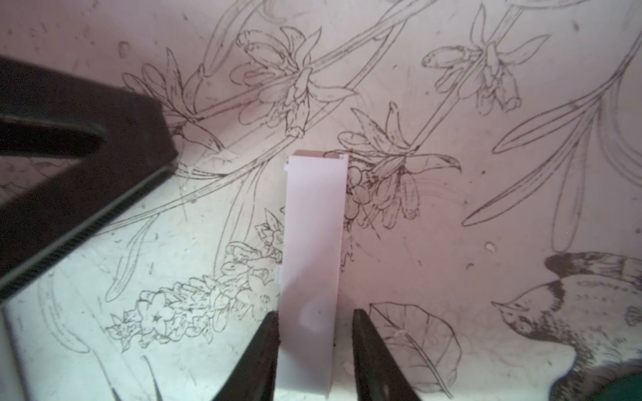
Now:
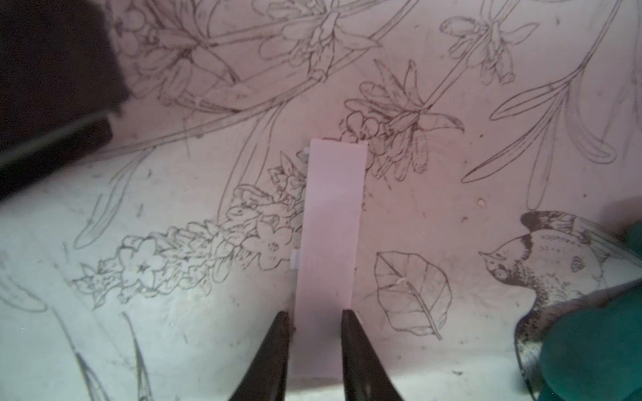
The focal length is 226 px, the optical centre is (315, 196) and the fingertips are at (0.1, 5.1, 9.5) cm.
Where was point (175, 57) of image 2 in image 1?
[170, 134]
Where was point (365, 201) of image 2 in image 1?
[353, 251]
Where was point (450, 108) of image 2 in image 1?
[441, 146]
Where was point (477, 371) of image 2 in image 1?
out of view
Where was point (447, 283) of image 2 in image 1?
[454, 336]
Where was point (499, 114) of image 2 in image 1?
[505, 145]
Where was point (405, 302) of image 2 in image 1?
[405, 356]
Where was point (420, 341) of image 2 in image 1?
[426, 398]
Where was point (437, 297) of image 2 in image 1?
[443, 351]
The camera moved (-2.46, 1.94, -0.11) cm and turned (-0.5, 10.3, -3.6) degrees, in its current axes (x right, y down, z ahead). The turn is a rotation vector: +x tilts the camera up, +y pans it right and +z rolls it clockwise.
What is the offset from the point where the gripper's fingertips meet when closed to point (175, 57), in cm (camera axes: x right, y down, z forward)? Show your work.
Match in image 1: (170, 134)
Lens distortion: small
With the camera's turn undone = (170, 134) rotated by (0.5, -10.3, 3.6) degrees = (109, 111)
Shift in x = 109 - 175 = -66 px
Pixels from centre = 109 - 315 = -206 px
Depth = (focal length × move right - pixels from centre × move ahead) / shift = (226 × (-2.46) - (-206) × (-0.11)) / (-66) = (-555.96 - 22.66) / (-66) = -578.62 / (-66) = 8.8 cm
Right of the camera ≈ -5.4 cm
Down from the camera ≈ -5.0 cm
From the fingertips = (right, down, depth) - fingertips = (-5.4, -5.0, 8.8) - (0.1, 5.1, 9.5) = (-5.5, -10.1, -0.7) cm
Would closing now pinch that exact spot? no
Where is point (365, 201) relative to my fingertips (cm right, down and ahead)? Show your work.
Match in image 1: (353, 251)
Lens distortion: small
With the camera's turn undone = (353, 251) rotated by (0.5, -10.3, 3.6) degrees = (309, 249)
Shift in x = 309 - 365 = -56 px
Pixels from centre = 309 - 315 = -6 px
Depth = (focal length × move right - pixels from centre × move ahead) / shift = (226 × (-2.46) - (-6) × (-0.11)) / (-56) = (-555.96 - 0.66) / (-56) = -556.62 / (-56) = 9.9 cm
Right of the camera = (x - centre x) × depth / focal length = (365 - 315) × 9.9 / 226 = 2.2 cm
Down from the camera = (y - centre y) × depth / focal length = (201 - 196) × 9.9 / 226 = 0.2 cm
From the fingertips = (right, down, depth) - fingertips = (2.2, 0.2, 9.9) - (0.1, 5.1, 9.5) = (2.1, -4.9, 0.4) cm
Would closing now pinch that exact spot? no
